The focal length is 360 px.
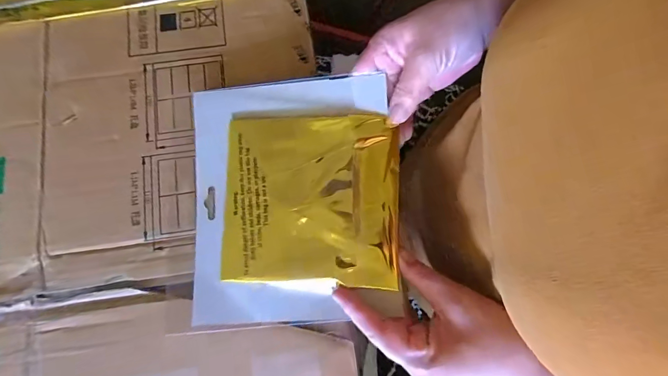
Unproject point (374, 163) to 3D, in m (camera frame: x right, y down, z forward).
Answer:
(0.032, -0.019, 0.292)

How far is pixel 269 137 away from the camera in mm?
297

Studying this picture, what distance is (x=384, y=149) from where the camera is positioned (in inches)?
11.52

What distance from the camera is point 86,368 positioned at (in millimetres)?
280

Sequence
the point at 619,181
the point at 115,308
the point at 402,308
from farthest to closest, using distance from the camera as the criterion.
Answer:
the point at 115,308 > the point at 402,308 > the point at 619,181

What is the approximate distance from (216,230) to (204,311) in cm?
6.4

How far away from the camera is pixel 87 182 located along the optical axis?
31.3 cm

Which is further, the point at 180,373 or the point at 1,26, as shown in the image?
the point at 1,26

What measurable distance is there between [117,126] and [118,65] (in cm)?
6.0

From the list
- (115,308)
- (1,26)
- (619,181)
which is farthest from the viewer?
(1,26)

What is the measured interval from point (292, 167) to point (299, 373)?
0.160 metres

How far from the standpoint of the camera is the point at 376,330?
0.248 metres

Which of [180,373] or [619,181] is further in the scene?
[180,373]

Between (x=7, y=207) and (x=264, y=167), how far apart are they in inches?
8.90

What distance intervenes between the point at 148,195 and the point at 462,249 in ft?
0.880

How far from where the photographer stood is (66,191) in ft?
1.020

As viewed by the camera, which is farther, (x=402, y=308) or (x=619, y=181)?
(x=402, y=308)

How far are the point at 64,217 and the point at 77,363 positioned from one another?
118 mm

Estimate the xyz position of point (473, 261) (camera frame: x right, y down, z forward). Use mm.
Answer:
(108, 57, 279)

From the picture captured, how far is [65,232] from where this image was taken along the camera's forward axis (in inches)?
11.92

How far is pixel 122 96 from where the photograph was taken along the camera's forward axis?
329 millimetres

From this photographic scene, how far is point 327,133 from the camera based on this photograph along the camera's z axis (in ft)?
0.972

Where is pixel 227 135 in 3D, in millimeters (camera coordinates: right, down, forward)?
(-91, -44, 308)
